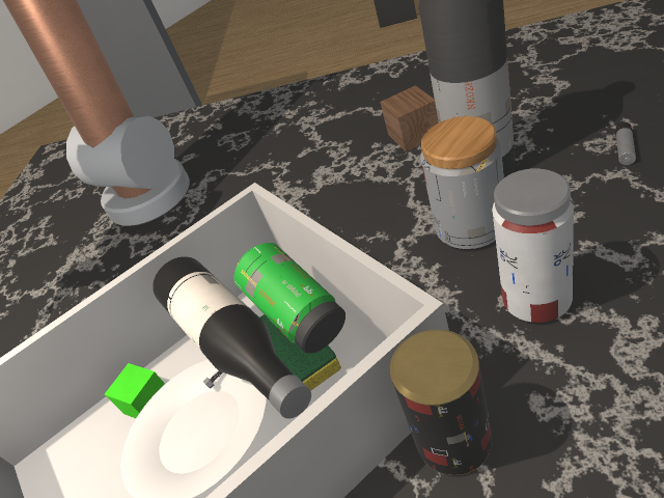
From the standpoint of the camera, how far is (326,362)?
0.560 meters

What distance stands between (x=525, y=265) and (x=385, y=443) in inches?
7.90

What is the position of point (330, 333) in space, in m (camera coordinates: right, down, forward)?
(-0.002, 0.084, 0.560)

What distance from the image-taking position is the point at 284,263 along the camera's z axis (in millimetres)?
573

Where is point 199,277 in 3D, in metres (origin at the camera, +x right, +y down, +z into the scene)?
(-0.133, 0.029, 0.563)

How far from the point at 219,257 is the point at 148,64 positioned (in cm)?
126.0

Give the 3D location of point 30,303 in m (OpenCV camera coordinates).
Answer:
(-0.440, 0.080, 0.820)

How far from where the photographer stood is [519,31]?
0.996 m

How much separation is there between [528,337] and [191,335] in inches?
12.80

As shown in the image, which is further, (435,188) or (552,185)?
(435,188)

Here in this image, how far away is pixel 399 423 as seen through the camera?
493mm

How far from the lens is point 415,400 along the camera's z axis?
401 mm

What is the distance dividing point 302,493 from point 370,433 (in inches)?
2.87

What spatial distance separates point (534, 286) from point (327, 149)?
1.527 feet

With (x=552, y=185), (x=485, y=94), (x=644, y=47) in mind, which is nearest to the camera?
(x=552, y=185)

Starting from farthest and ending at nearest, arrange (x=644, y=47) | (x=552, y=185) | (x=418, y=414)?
(x=644, y=47)
(x=552, y=185)
(x=418, y=414)

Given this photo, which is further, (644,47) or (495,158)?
(644,47)

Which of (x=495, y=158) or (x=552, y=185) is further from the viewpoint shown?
(x=495, y=158)

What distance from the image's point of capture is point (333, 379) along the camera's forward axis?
1.883ft

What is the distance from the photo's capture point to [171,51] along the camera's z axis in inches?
66.59

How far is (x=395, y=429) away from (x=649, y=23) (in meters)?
0.796

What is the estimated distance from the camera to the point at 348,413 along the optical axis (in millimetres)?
437

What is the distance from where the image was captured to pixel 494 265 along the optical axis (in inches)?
24.69
